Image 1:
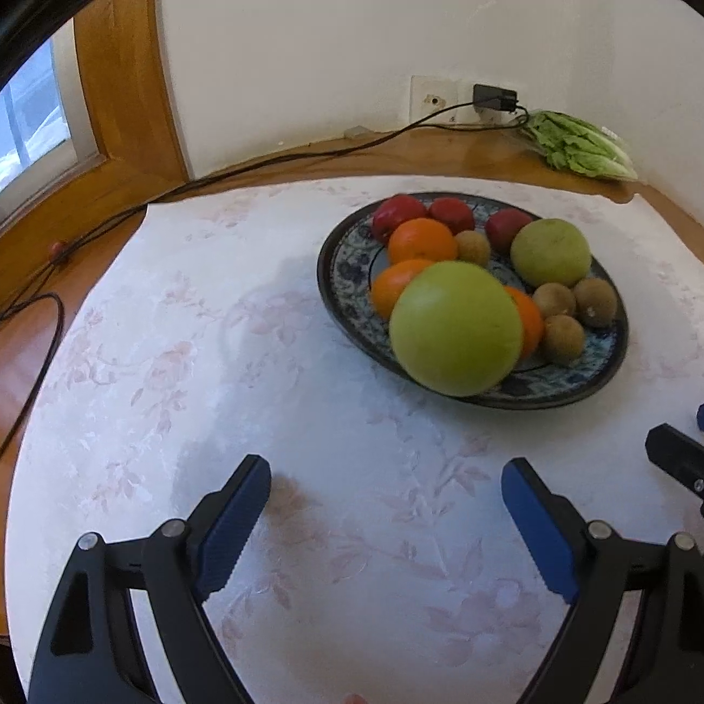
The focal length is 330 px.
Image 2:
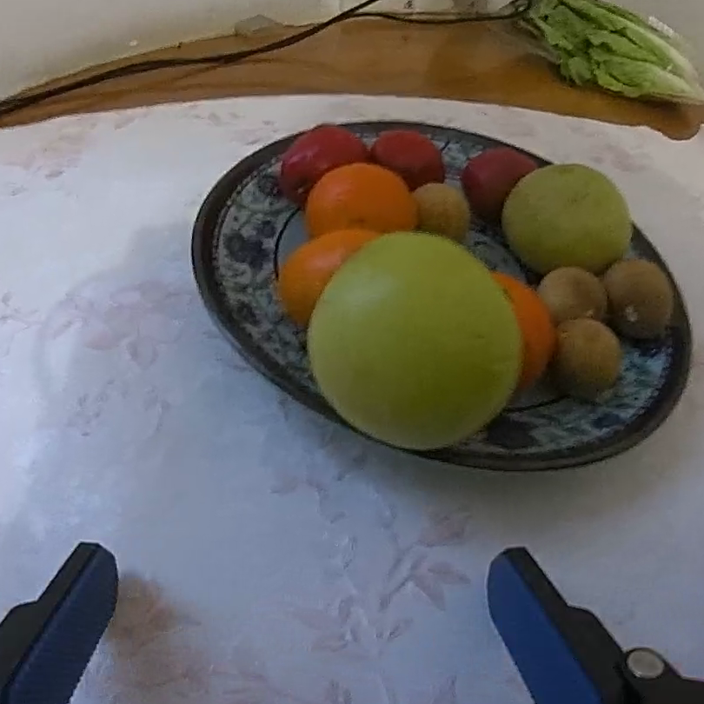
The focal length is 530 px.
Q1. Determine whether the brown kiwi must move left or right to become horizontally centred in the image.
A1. left

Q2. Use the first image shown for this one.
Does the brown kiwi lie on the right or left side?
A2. right

